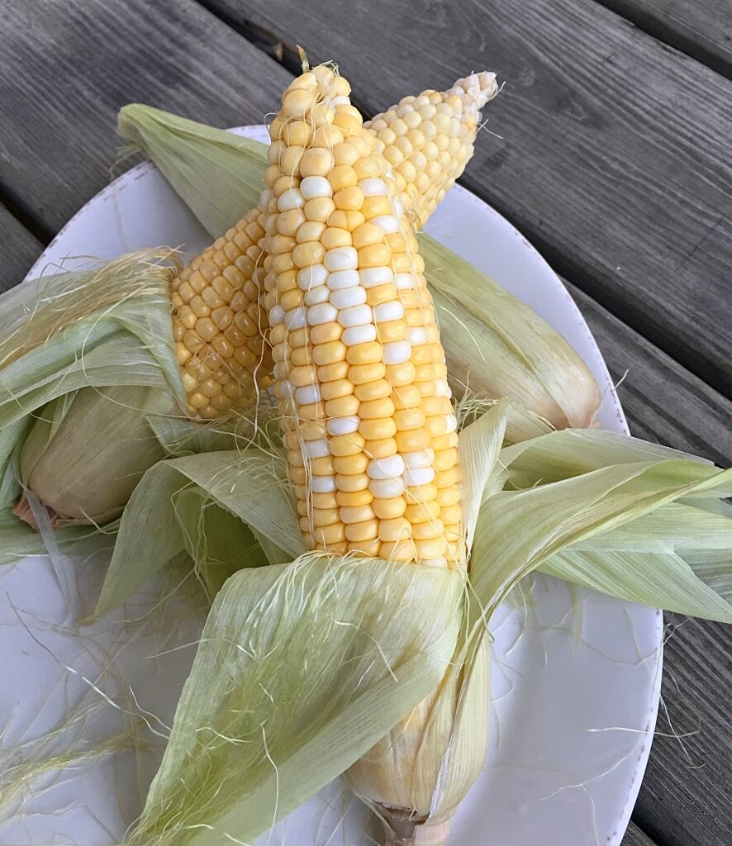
**Question:** Is it the corn cob at (x=355, y=340) or the spot at pixel (x=133, y=373) that's closer to the camera?
a. the corn cob at (x=355, y=340)
b. the spot at pixel (x=133, y=373)
**Answer:** a

**Question:** How far does the corn husk at (x=454, y=283) lie from the point of view of this shot?
a. 31.2 cm
b. 59.0 cm
**Answer:** a

**Question:** Please determine how far apart the corn husk at (x=454, y=283) and the corn cob at (x=355, y=340) are.
a. 4.5 cm
b. 7.8 cm
**Answer:** b

